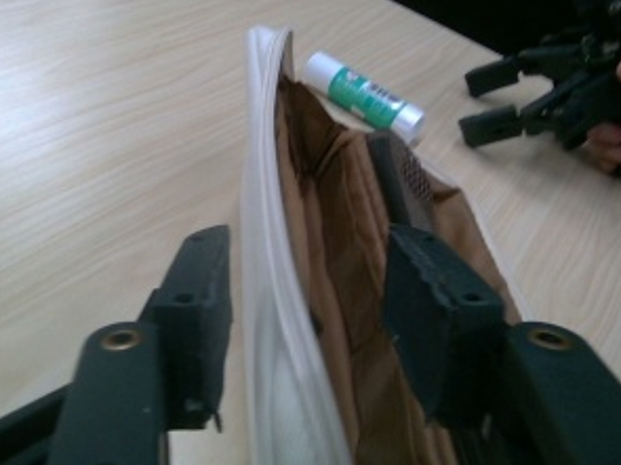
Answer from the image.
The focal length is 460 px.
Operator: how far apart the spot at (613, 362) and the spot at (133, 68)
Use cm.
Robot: 35.5 centimeters
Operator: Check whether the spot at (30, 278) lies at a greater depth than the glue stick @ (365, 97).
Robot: no
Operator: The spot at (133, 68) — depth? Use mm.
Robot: 327 millimeters
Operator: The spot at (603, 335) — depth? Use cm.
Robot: 26.8 centimeters
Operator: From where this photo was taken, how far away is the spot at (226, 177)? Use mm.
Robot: 278 millimeters
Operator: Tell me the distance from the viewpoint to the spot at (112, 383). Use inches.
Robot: 2.3 inches
